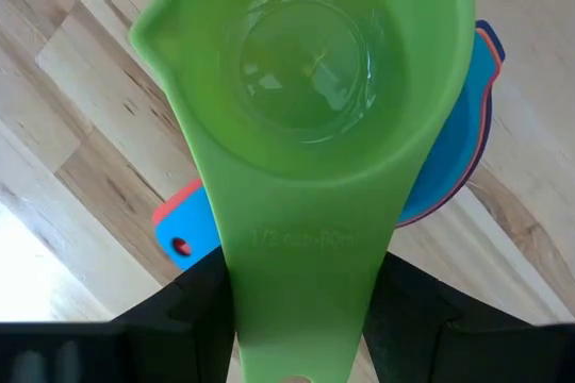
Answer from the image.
The gripper-frame move from the fingertips to the green cup is 1 mm to the right, 52 mm up and 8 mm back.
